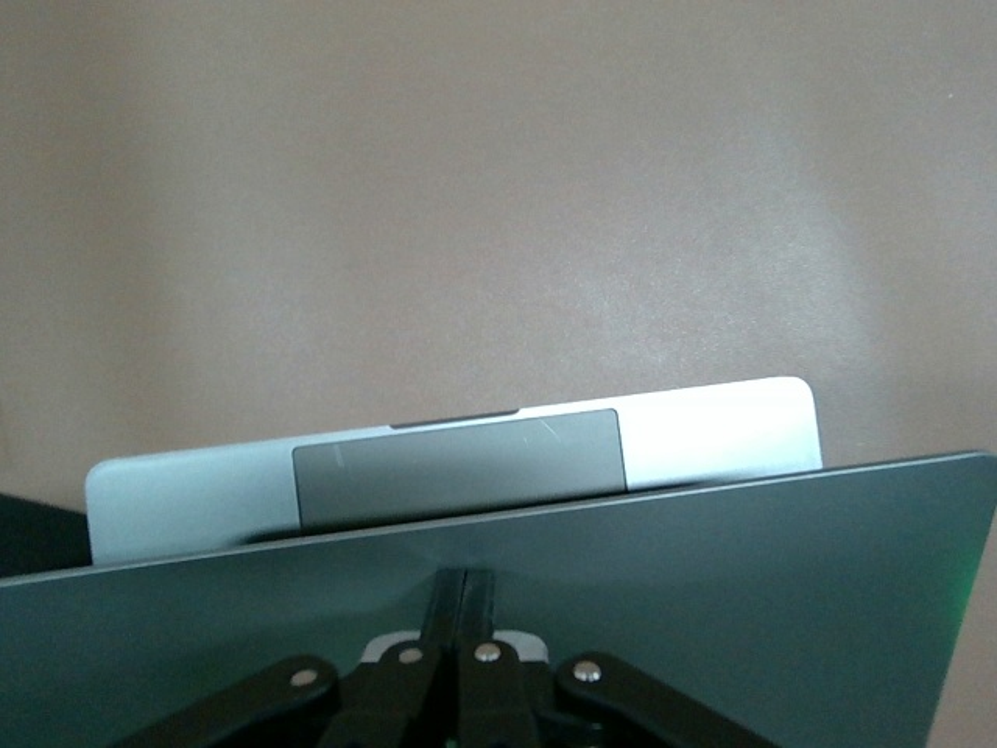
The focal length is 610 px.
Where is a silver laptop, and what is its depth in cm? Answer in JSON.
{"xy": [234, 494], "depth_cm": 24.5}
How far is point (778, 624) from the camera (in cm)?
16.4
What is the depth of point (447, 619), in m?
0.134
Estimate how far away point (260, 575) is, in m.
0.158
